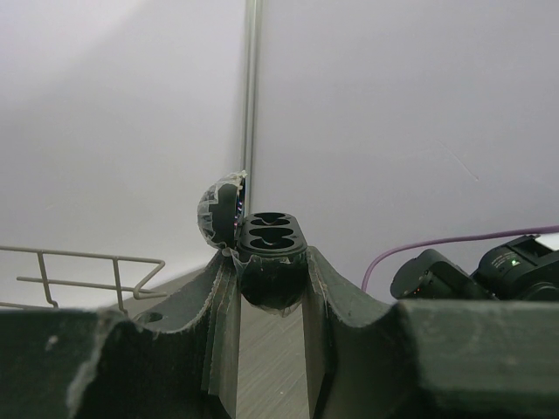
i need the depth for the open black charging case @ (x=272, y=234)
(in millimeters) About 134 mm
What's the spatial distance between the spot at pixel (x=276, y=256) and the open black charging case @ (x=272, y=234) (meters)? About 0.023 m
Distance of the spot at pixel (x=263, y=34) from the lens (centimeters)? About 90.8 cm
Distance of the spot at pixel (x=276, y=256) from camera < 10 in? Yes
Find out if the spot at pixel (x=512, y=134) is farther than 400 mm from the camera Yes
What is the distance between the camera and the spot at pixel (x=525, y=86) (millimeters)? About 604 mm
